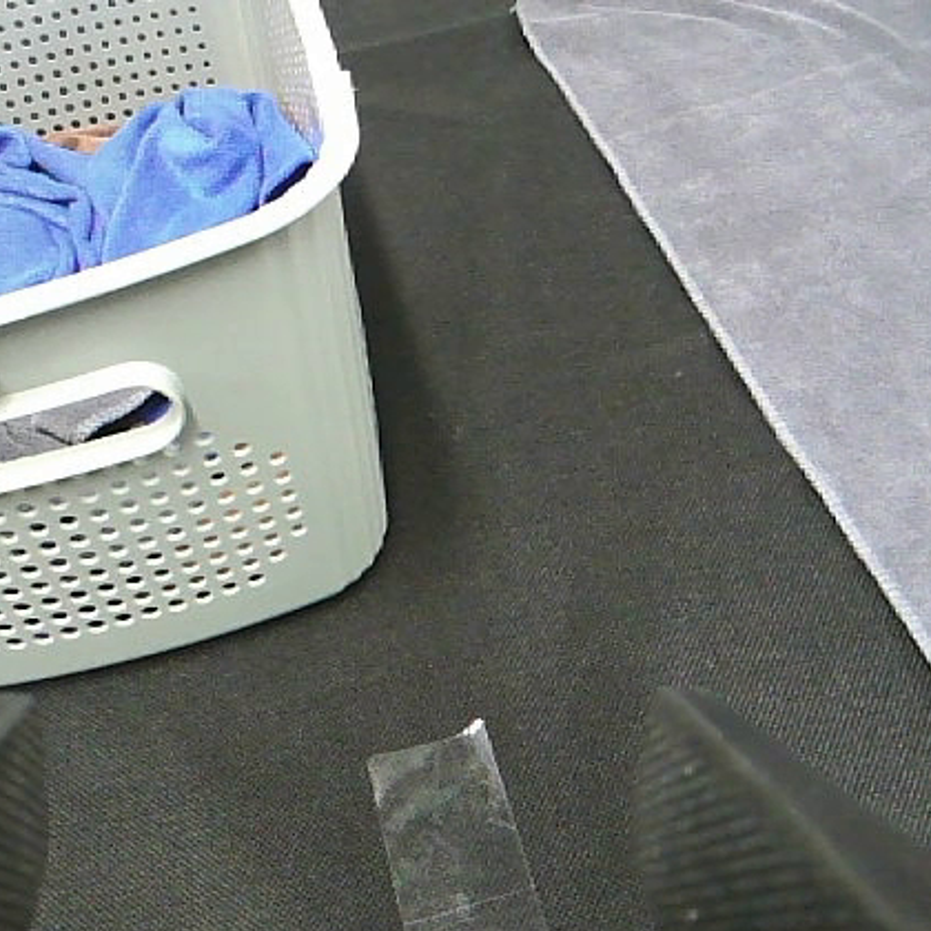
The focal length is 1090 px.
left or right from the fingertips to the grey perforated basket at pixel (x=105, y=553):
left
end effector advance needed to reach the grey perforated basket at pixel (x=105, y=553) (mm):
239
